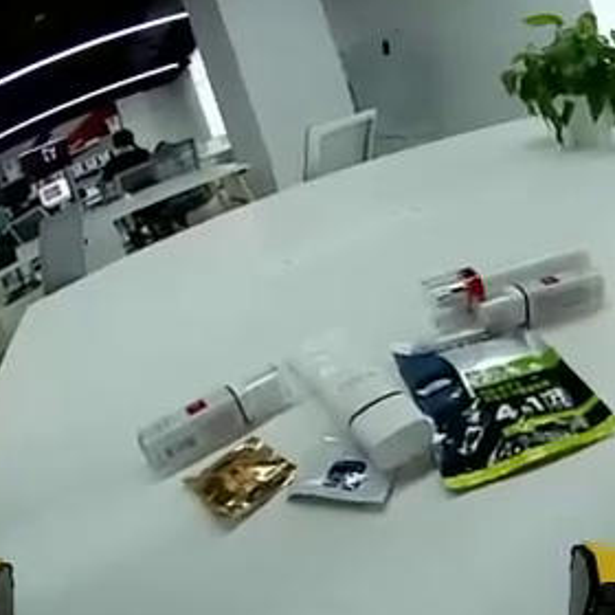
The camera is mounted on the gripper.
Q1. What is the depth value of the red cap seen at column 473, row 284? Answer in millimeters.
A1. Roughly 368 mm

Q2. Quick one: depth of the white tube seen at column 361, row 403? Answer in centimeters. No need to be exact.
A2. Roughly 29 cm

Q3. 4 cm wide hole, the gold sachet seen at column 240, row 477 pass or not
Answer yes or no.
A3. No

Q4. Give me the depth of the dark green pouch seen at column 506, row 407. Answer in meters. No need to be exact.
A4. Roughly 0.28 m

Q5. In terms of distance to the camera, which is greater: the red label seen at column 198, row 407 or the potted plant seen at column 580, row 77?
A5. The potted plant

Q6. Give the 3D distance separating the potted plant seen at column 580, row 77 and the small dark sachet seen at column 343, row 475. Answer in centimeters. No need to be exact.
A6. Roughly 98 cm

